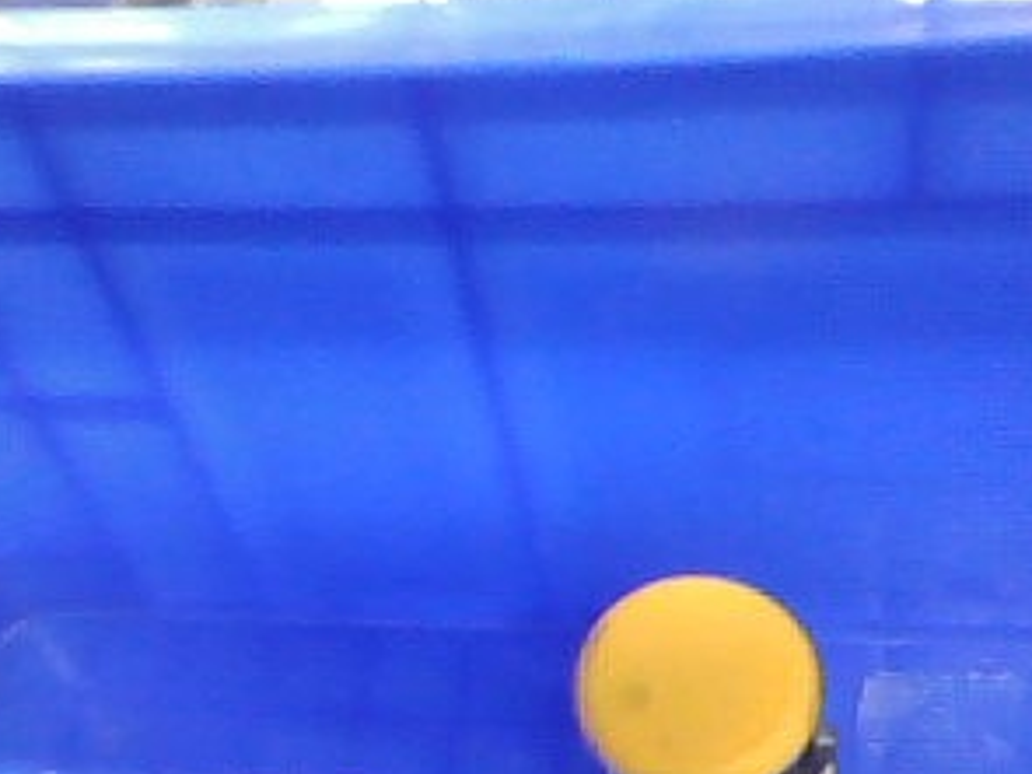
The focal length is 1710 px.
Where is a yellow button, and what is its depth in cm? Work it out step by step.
Position in the image: (697, 674)
Endpoints: (578, 689), (823, 689)
Apparent span = 823 - 578 = 245 px
Physical span: about 3.7 cm
Depth = focal length * physical span / apparent span = 1710 * 3.7 / 245 = 25.8 cm
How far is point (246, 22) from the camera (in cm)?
24.7
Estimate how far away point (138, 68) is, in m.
0.248
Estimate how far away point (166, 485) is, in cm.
33.6
